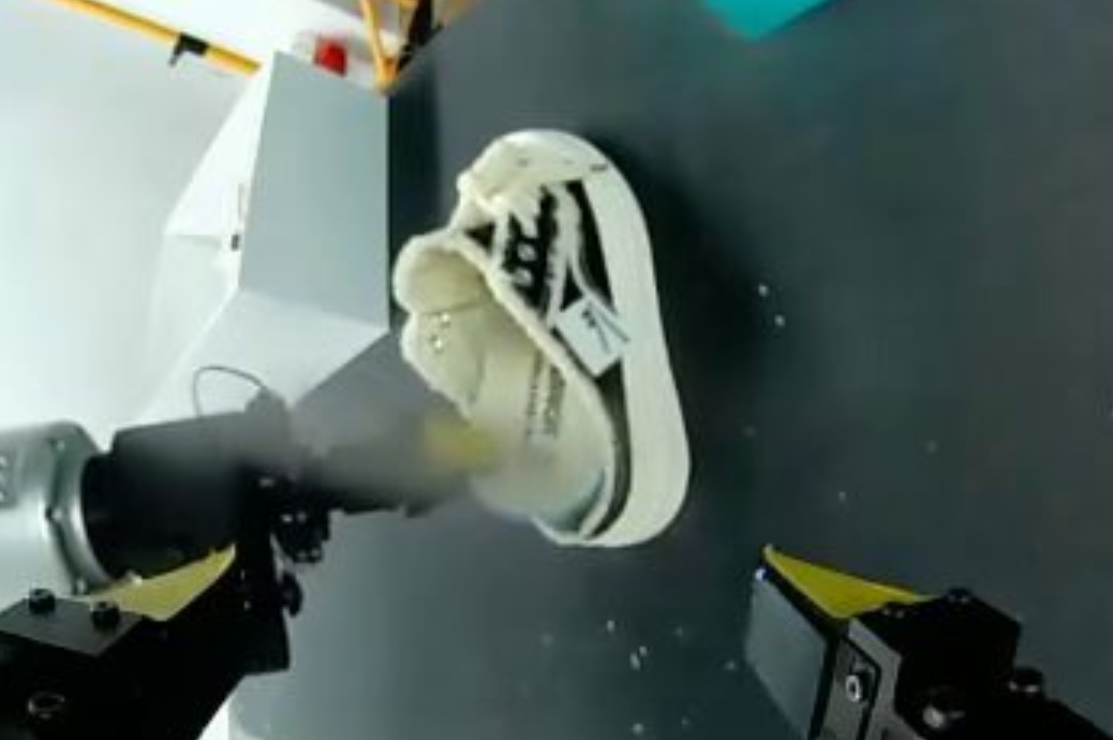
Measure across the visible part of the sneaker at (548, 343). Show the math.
Physical span ≈ 13.0 cm
Opposite edges: (412, 369), (662, 322)
Apparent span = √((662 − 412)² + (369 − 322)²) = 254 px
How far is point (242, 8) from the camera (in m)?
2.054
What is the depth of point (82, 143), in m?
1.621
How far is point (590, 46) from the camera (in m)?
0.455
